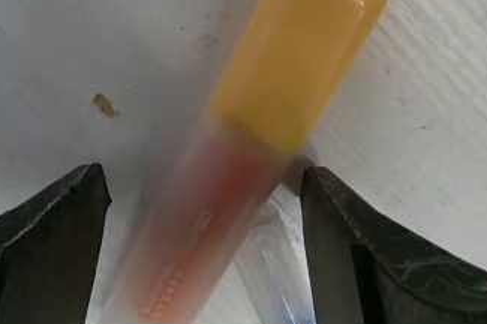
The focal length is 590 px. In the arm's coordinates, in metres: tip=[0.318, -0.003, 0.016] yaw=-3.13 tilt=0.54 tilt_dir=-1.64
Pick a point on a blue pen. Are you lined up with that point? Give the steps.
Blue pen: at (268, 264)
Where the gripper would land: (201, 178)
Offset right in the image ≈ 0.019 m
Offset up in the image ≈ -0.028 m
Image right, in the arm's axes = (cos(yaw), sin(yaw)) = (cos(-3.13), sin(-3.13)) = (-1.000, -0.012)
Image up, in the arm's axes = (-sin(yaw), cos(yaw)) = (0.012, -1.000)
Move = offset right * image right + offset up * image up = 0.019 * (-1.000, -0.012) + (-0.028) * (0.012, -1.000) = (-0.019, 0.028) m
Goal = tip + move = (0.318, -0.003) + (-0.019, 0.028) = (0.299, 0.025) m
Length of the move = sqrt((-0.019)^2 + 0.028^2) = 0.034 m
Lined up (within 0.02 m)? 0.034 >= 0.02, so no
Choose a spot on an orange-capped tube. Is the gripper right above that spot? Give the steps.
Orange-capped tube: at (318, 9)
Where the gripper would land: (201, 178)
Offset right in the image ≈ 0.026 m
Offset up in the image ≈ 0.045 m
Image right, in the arm's axes = (cos(yaw), sin(yaw)) = (cos(-3.13), sin(-3.13)) = (-1.000, -0.012)
Image up, in the arm's axes = (-sin(yaw), cos(yaw)) = (0.012, -1.000)
Move = offset right * image right + offset up * image up = 0.026 * (-1.000, -0.012) + 0.045 * (0.012, -1.000) = (-0.025, -0.045) m
Goal = tip + move = (0.318, -0.003) + (-0.025, -0.045) = (0.293, -0.048) m
Length of the move = sqrt((-0.025)^2 + (-0.045)^2) = 0.051 m
Lined up (within 0.02 m)? 0.051 >= 0.02, so no
